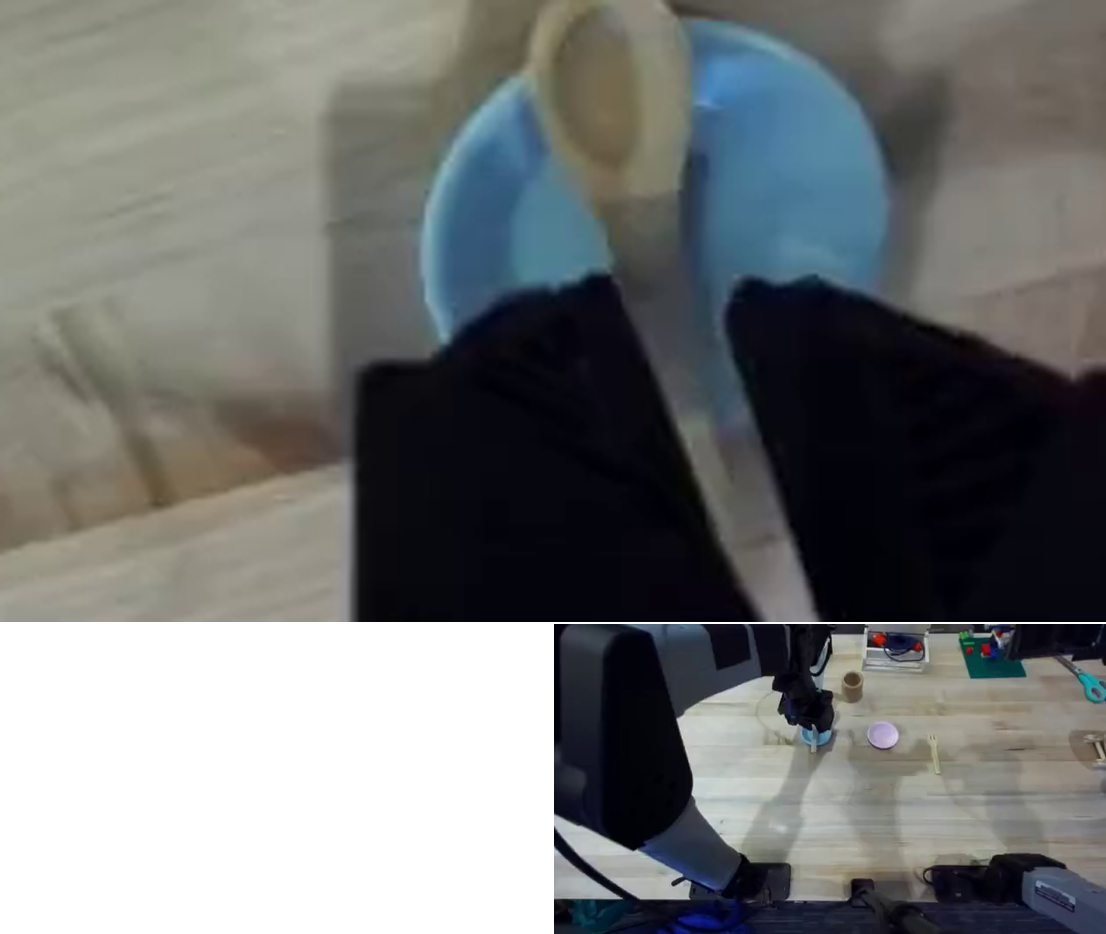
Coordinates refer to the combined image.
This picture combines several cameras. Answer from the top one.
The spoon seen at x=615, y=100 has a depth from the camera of 19.8 centimeters.
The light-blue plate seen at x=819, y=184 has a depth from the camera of 22.1 centimeters.
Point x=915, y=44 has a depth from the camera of 22.2 centimeters.
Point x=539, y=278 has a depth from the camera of 22.4 centimeters.
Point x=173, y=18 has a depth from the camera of 19.6 centimeters.
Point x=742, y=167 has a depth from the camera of 22.0 centimeters.
